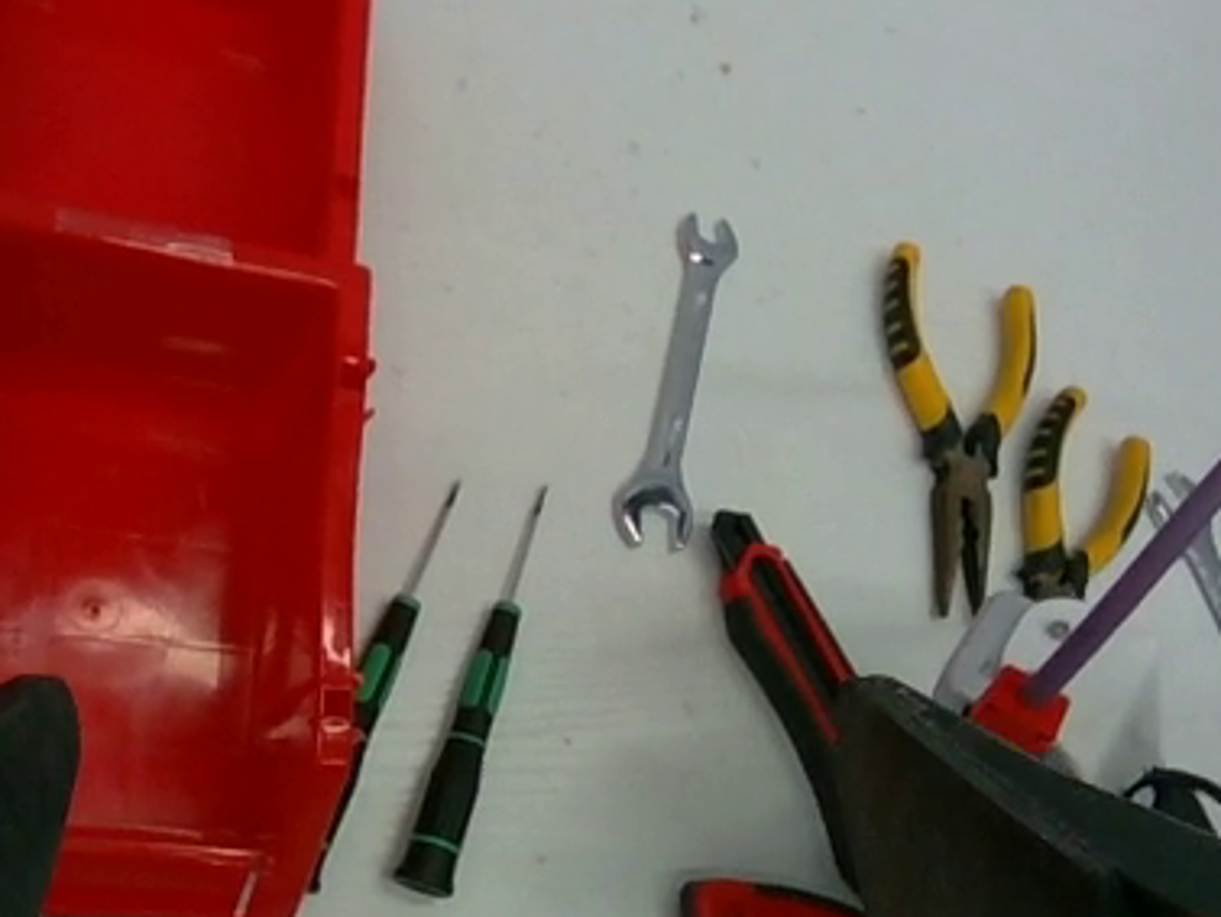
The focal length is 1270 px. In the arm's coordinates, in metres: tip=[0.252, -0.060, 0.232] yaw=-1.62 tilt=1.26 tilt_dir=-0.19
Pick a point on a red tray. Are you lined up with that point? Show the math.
Red tray: pixel (137, 124)
Spot straight below the gripper: (186, 870)
Gap right in the picture ≈ -0.030 m
Gap up in the picture ≈ 0.249 m
Picture right, in the arm's axes = (cos(yaw), sin(yaw)) = (cos(-1.62), sin(-1.62)) = (-0.049, -0.999)
Picture up, in the arm's axes = (-sin(yaw), cos(yaw)) = (0.999, -0.049)
Move = gap right × picture right + gap up × picture up = -0.030 × (-0.049, -0.999) + 0.249 × (0.999, -0.049) = (0.250, 0.018) m
New position = tip + move = (0.252, -0.060) + (0.250, 0.018) = (0.502, -0.042) m
Length of the move = √(0.250² + 0.018²) = 0.251 m
Lined up (within 0.02 m)? 0.251 ≥ 0.02, so no
